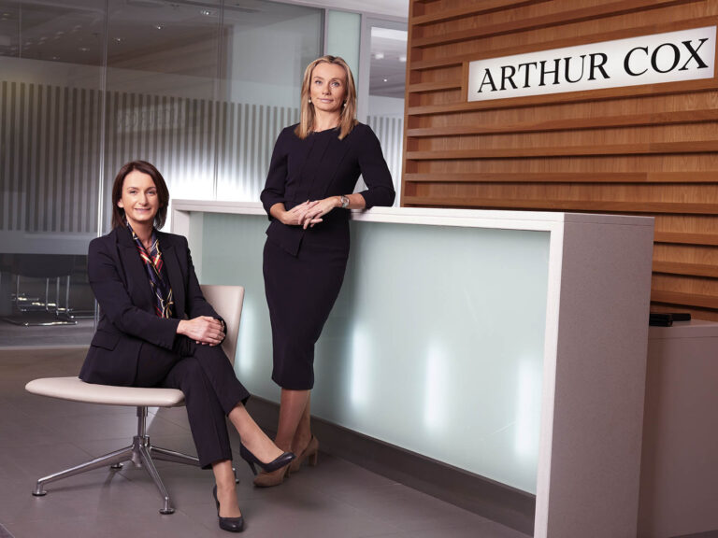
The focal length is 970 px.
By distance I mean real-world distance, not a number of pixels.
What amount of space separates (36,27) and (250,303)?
12.6ft

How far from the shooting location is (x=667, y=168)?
14.6 ft

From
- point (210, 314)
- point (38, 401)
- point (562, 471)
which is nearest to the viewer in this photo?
point (562, 471)

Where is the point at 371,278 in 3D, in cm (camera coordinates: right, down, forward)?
(5, 4, 417)

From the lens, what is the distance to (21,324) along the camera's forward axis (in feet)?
25.3

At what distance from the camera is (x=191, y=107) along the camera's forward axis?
8.41m

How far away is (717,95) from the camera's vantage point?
4.20m

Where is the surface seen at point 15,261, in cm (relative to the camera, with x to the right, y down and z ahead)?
(-269, -6, 759)

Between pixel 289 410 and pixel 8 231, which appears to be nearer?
pixel 289 410

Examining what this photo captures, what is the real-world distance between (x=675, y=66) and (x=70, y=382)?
9.69 ft

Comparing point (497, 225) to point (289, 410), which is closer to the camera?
point (497, 225)

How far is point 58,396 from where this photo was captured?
11.7 feet

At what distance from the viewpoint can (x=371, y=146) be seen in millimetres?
4062

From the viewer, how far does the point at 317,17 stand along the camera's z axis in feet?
30.0

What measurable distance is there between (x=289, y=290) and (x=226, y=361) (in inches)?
20.6

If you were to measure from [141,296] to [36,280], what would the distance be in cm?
426

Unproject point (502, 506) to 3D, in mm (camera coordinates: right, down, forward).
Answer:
(519, 860, 3508)

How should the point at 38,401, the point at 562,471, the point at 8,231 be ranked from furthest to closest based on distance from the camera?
the point at 8,231, the point at 38,401, the point at 562,471

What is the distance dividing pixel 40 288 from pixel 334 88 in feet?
14.7

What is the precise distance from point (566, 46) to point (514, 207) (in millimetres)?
921

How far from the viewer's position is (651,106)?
14.9 feet

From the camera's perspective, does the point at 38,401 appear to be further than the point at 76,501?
Yes

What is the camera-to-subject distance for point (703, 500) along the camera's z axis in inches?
143
